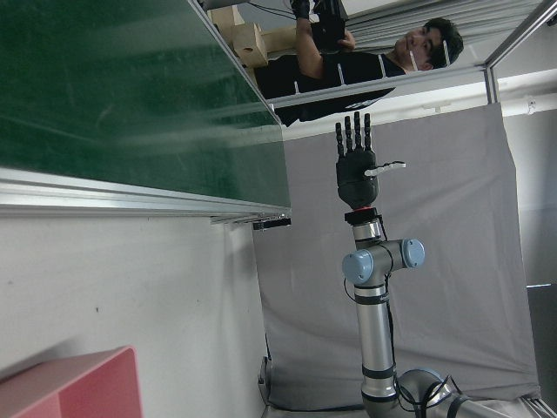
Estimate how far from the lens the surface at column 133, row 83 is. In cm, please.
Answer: 34.1 centimetres, roughly.
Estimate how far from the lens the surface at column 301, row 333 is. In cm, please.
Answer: 149.3 centimetres, roughly.
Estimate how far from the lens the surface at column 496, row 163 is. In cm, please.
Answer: 138.1 centimetres, roughly.
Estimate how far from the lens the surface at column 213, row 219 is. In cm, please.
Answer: 108.4 centimetres, roughly.
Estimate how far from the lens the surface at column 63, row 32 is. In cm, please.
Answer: 25.4 centimetres, roughly.
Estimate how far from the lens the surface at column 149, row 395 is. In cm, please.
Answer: 67.1 centimetres, roughly.
